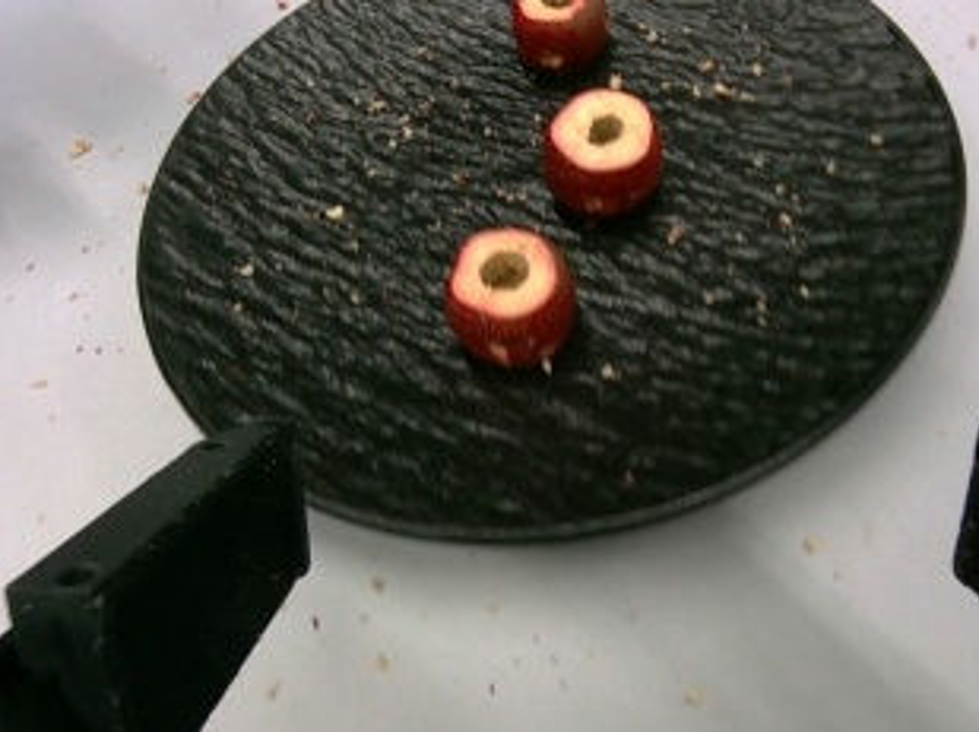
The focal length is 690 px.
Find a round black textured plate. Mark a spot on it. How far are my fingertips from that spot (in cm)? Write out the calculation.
Where the fingertips would meet: at (619, 432), depth ≈ 11.2 cm
Round black textured plate: at (289, 251), depth ≈ 18.4 cm
Forward = object depth − fingertip depth = 18.4 − 11.2 = 7.2 cm
Right of the fingertips ≈ -8.2 cm
Down from the fingertips ≈ -4.3 cm
Total distance = √(forward² + right² + down²) = √(7.2² + (-8.2)² + (-4.3)²) = 11.7 cm
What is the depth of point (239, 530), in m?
0.073
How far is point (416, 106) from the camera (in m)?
0.210
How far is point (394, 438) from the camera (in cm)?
14.9
